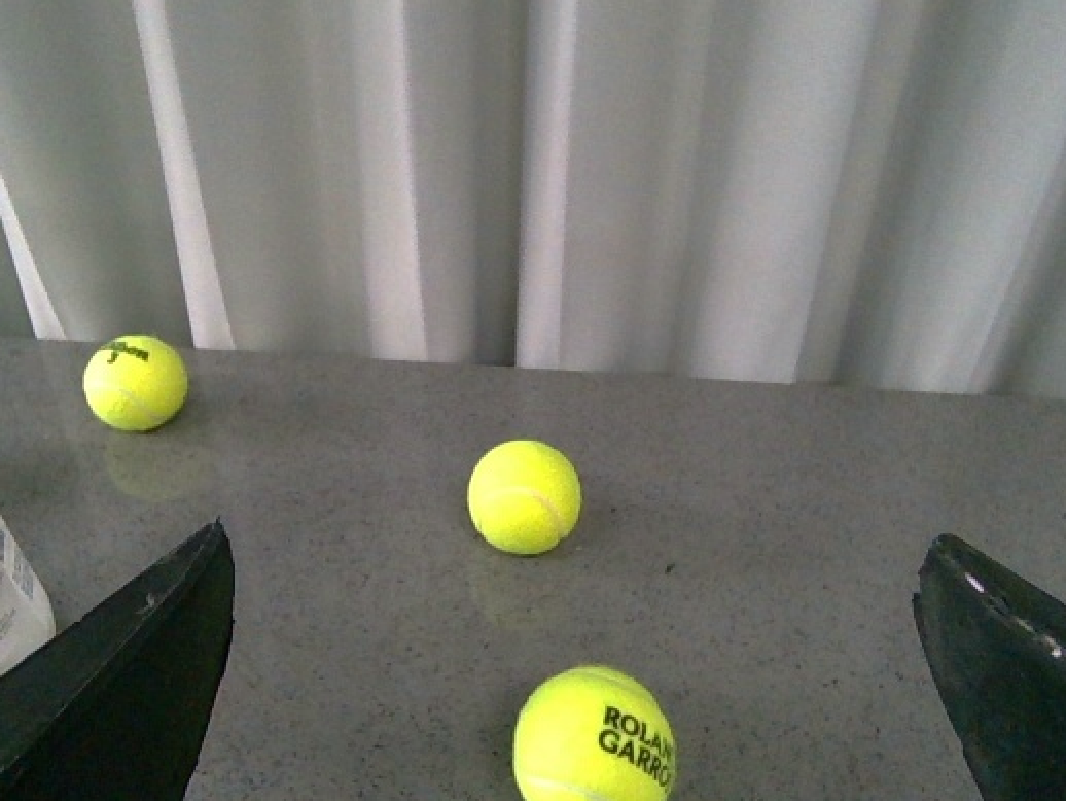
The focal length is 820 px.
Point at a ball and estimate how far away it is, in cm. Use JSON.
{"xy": [591, 744], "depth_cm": 31.8}
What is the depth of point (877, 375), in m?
0.715
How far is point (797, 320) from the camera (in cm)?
66.0
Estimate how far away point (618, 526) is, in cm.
52.4
